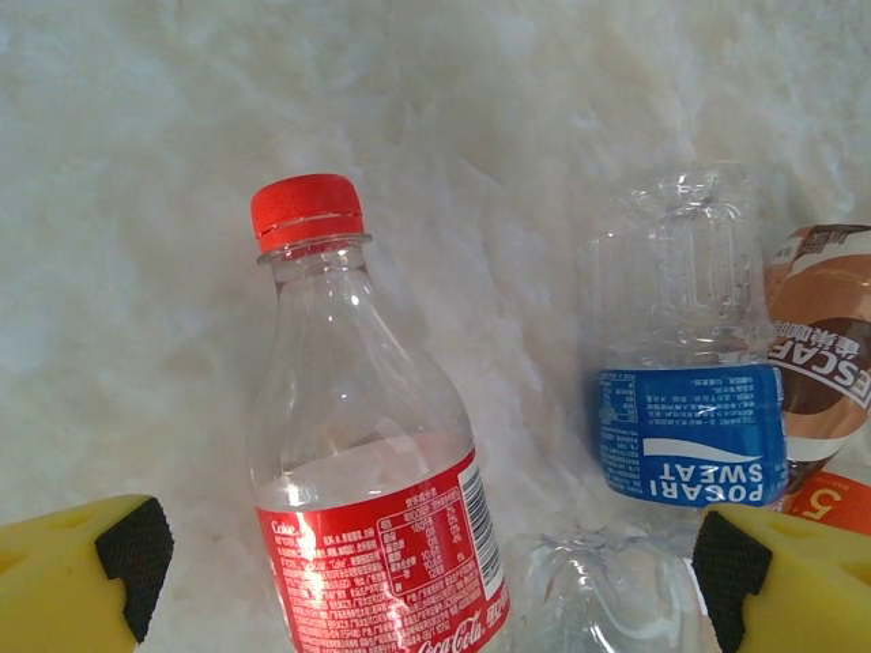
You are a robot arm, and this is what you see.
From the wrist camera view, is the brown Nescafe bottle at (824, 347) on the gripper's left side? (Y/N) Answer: N
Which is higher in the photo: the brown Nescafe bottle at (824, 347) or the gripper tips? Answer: In the photo, the brown Nescafe bottle at (824, 347) appears higher than the gripper tips.
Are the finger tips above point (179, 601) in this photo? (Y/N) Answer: Y.
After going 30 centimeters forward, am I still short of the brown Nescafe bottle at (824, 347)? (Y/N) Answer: N
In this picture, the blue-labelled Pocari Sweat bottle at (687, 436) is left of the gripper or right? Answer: Right, judging by the image.
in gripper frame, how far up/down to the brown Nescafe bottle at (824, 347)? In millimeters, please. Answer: The gripper's vertical error to the brown Nescafe bottle at (824, 347), expressed in its own frame, is 28 millimeters down.
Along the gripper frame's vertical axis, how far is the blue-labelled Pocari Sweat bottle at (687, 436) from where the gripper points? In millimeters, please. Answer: For the arm to point straight at the blue-labelled Pocari Sweat bottle at (687, 436), its up/down shift in the gripper frame is 37 millimeters down.
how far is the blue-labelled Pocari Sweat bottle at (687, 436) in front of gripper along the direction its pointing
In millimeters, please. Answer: The blue-labelled Pocari Sweat bottle at (687, 436) is 75 millimeters ahead.
